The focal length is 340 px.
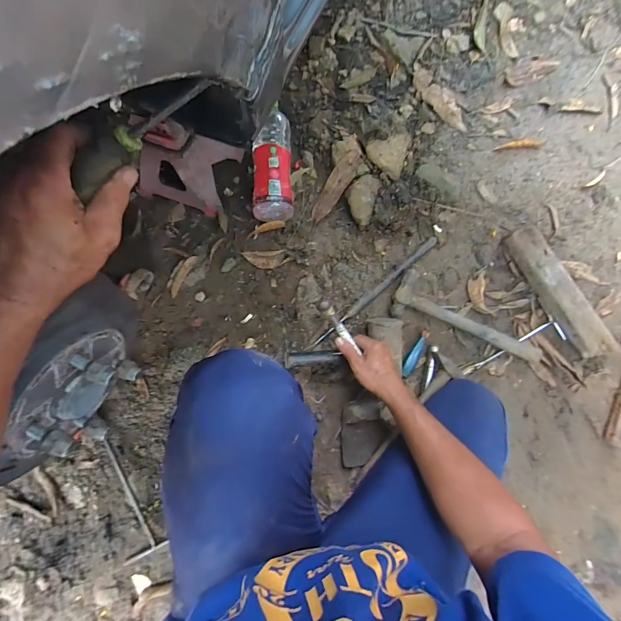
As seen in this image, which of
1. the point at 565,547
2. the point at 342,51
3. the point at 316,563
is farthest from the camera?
the point at 342,51

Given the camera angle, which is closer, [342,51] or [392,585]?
[392,585]

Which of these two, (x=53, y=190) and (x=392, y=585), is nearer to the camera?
(x=53, y=190)

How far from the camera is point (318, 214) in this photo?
2.484 feet

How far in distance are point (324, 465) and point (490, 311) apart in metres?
0.489

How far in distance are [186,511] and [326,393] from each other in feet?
1.392

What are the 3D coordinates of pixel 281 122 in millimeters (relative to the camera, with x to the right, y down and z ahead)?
(-62, -396, 714)

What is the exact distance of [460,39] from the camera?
82.7 cm

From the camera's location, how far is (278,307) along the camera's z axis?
2.425 ft

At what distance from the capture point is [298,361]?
598 mm

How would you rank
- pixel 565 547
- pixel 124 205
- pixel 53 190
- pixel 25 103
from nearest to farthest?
pixel 25 103
pixel 53 190
pixel 124 205
pixel 565 547

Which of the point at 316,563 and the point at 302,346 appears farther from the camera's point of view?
the point at 302,346

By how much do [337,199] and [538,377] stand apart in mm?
585

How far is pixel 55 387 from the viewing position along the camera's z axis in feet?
1.068

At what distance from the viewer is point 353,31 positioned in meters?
0.799

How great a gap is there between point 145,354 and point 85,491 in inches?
12.56

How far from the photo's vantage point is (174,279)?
74.6cm

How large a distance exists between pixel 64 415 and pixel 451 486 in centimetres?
44.9

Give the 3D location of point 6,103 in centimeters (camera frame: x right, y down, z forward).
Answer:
(-7.6, -5.2, 8.5)

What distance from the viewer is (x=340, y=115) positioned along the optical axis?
783 millimetres

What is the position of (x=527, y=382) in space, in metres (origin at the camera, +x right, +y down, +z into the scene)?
(0.473, 0.156, 0.737)

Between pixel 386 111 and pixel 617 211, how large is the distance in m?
0.629

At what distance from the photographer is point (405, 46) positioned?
31.80 inches
